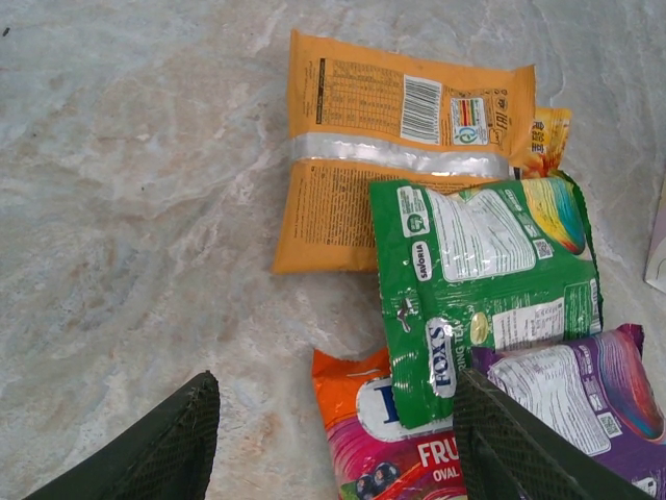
Question: delta depth the orange fruit packet near (380, 438) vs the surface at (176, 466)?
Answer: 5.5 in

Question: Which is farther out, the surface at (522, 130) or the surface at (106, 370)?
Answer: the surface at (522, 130)

Question: quick check: the surface at (391, 323) or the surface at (279, 115) closer to cam?
Answer: the surface at (391, 323)

